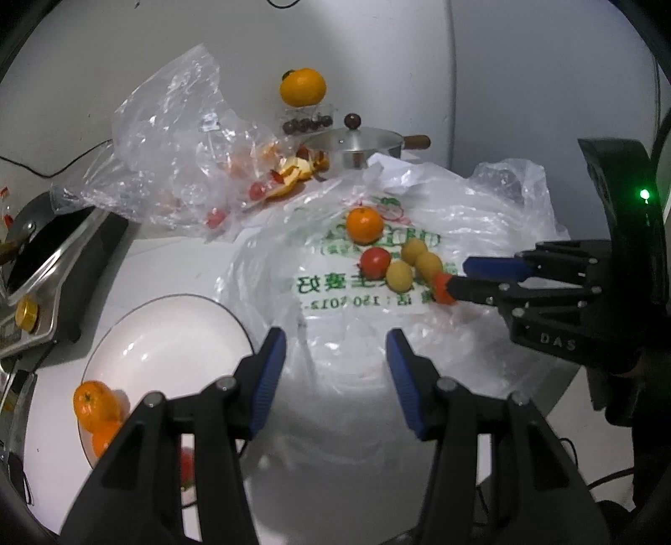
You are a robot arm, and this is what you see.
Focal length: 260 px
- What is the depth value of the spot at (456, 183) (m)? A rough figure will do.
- The depth is 0.25 m.
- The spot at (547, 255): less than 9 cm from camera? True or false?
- False
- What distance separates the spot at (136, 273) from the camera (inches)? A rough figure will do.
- 11 in, roughly.
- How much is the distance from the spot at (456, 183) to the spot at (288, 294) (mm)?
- About 211 mm.
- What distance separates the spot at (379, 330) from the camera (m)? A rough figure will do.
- Estimated at 0.19 m.
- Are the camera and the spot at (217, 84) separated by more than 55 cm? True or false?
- False
